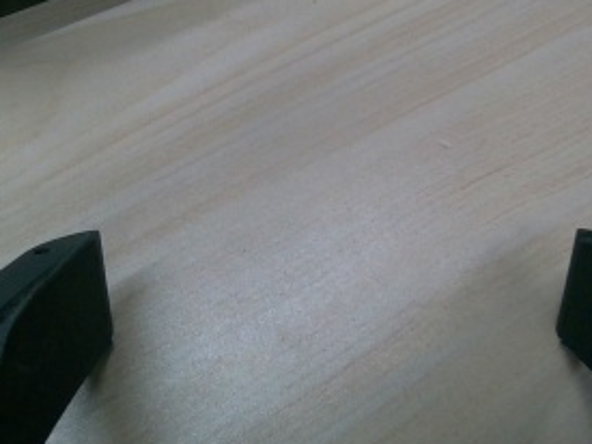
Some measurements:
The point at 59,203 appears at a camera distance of 5.8 inches.
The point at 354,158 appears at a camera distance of 6.2 inches.
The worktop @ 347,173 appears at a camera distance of 6.0 inches.
